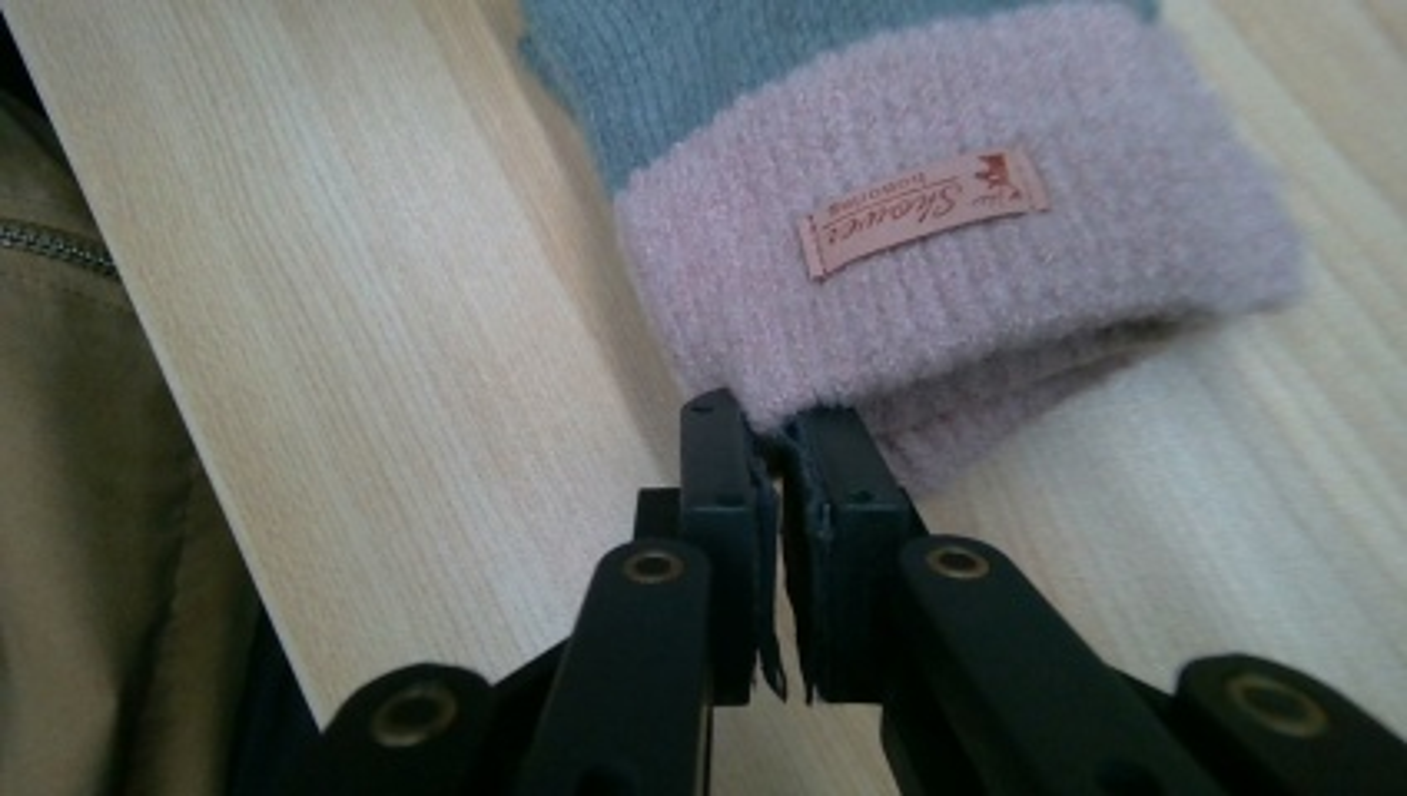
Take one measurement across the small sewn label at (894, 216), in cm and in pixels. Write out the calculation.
True span ≈ 3.2 cm
Endpoints: (804, 245), (1032, 173)
Apparent span = √((1032 − 804)² + (245 − 173)²) = 239 px
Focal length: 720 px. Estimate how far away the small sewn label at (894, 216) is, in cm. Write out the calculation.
Depth = focal length × true span / apparent span = 720 × 3.2 / 239 = 9.6 cm
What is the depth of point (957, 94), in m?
0.102
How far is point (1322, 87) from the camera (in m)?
0.129
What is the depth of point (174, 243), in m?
0.151
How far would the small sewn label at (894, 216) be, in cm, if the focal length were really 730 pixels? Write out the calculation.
Depth = focal length × true span / apparent span = 730 × 3.2 / 239 = 9.8 cm
